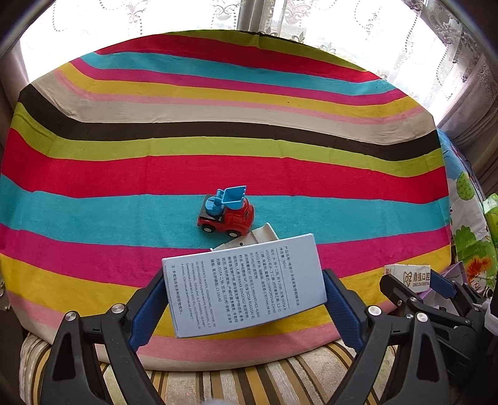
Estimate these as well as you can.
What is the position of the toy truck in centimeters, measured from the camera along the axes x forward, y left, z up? (17.5, 1.7, 0.3)
